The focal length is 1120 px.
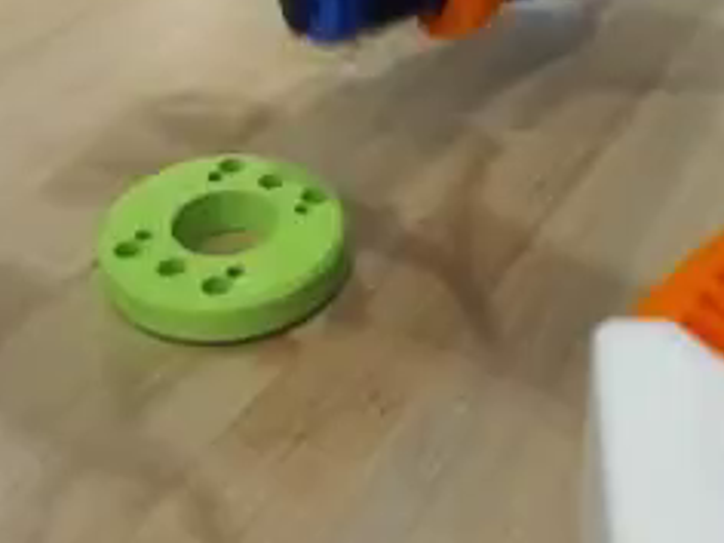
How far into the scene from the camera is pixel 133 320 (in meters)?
0.40

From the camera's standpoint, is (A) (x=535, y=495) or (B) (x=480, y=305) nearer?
(A) (x=535, y=495)

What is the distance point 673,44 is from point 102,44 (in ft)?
0.92

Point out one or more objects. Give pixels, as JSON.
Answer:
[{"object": "ring", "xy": [225, 237]}]

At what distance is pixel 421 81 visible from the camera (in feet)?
1.73

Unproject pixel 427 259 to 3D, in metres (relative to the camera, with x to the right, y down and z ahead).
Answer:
(0.026, -0.005, 0.430)

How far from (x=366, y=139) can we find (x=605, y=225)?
0.378 feet

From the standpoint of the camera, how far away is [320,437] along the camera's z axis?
14.50 inches

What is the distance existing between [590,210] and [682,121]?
0.08m

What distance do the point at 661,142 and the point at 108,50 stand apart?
266 mm

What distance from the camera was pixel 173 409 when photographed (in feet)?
1.25

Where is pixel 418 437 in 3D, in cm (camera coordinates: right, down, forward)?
(1.9, 5.3, 36.6)

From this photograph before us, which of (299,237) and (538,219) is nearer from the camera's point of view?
(299,237)

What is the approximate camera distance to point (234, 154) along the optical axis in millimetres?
487

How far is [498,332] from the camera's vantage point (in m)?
0.40

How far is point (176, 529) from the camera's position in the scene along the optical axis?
1.136 ft

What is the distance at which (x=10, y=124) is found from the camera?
50.9cm

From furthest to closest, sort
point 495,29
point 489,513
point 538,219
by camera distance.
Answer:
point 495,29 > point 538,219 > point 489,513
